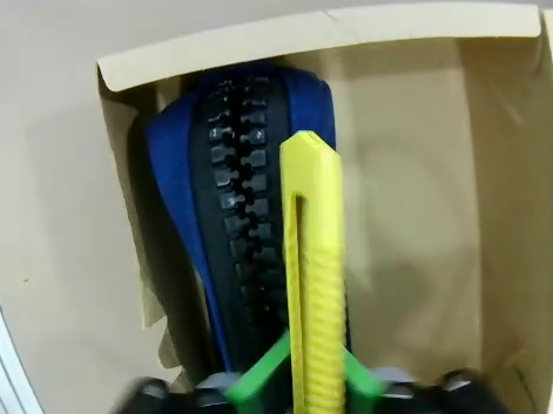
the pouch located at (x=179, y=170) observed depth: 6.0 in
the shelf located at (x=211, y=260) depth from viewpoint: not in the image
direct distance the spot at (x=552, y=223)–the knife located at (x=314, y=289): 5.3 in
